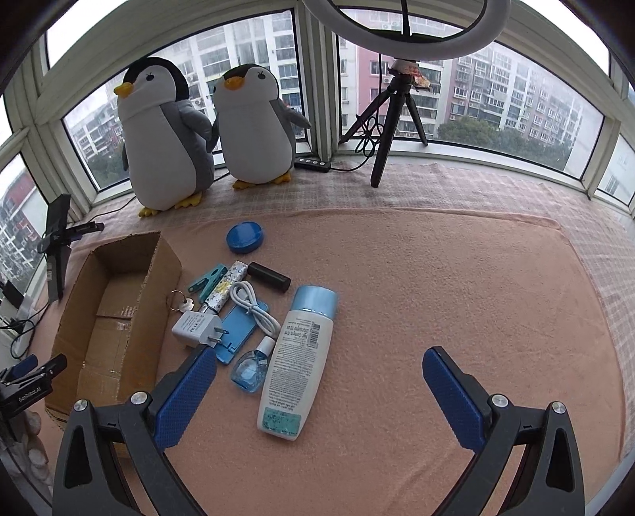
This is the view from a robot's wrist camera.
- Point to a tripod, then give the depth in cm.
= (393,115), 30.1 centimeters
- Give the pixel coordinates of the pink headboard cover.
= not in view
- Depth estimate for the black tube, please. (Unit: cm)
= 26.1
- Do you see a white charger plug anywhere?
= yep
